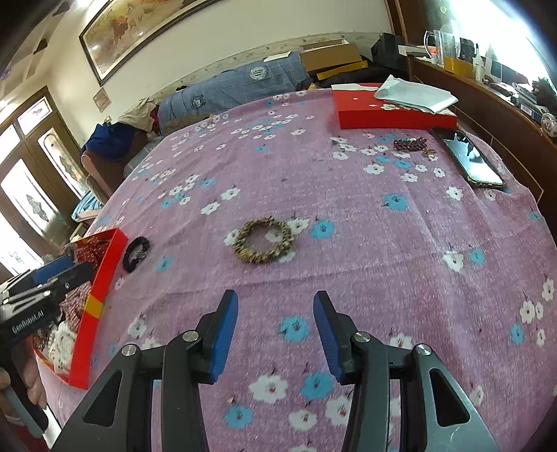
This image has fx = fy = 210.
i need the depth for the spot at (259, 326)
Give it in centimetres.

16.1 centimeters

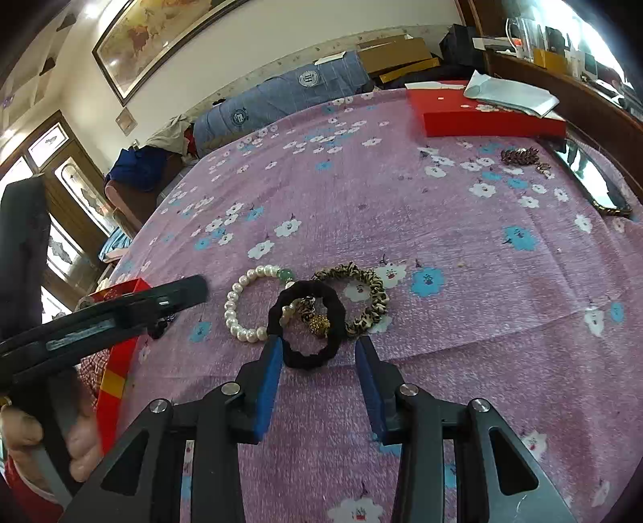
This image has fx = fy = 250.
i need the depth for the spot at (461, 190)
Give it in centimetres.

18.9 centimeters

